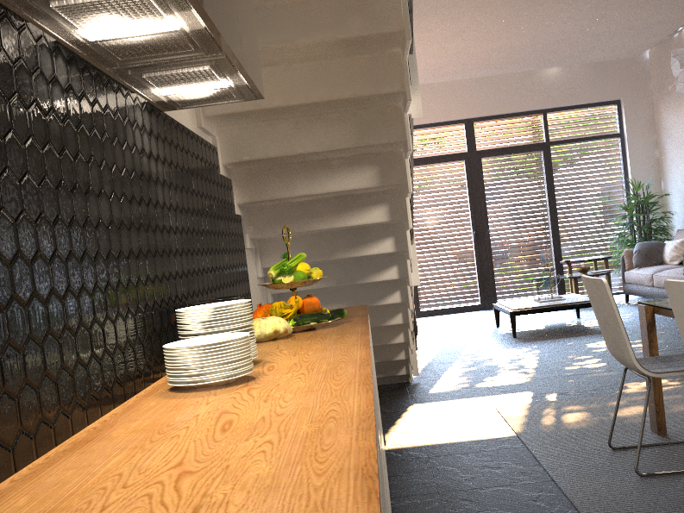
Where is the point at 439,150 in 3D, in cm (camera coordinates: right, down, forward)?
(148, -161, 1170)

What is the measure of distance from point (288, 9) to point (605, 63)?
965 cm

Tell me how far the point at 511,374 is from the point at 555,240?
19.0ft

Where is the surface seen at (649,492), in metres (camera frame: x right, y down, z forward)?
(1.30, 1.00, 3.22)

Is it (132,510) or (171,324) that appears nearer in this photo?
(132,510)

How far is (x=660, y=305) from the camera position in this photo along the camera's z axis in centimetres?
385

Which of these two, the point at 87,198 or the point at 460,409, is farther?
the point at 460,409

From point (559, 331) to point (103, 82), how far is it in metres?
7.21

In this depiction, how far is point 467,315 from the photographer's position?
11.1 meters

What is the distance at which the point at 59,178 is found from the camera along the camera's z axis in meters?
1.59

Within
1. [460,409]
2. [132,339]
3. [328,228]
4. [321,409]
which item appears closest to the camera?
[321,409]

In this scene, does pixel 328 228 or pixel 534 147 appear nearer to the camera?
pixel 328 228

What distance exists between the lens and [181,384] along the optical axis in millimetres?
1898

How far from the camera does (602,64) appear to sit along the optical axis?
11441 millimetres

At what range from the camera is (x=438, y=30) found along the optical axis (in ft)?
27.6

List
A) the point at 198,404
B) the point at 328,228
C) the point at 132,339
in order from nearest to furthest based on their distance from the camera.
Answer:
the point at 198,404, the point at 132,339, the point at 328,228

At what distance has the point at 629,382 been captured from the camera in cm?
543

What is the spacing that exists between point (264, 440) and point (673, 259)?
940cm

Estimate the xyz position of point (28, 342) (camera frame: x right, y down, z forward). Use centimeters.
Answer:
(-56, 15, 135)

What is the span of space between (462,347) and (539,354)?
3.90 feet

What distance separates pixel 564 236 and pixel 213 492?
11.2 m

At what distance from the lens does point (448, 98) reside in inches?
453

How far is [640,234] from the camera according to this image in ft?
35.4
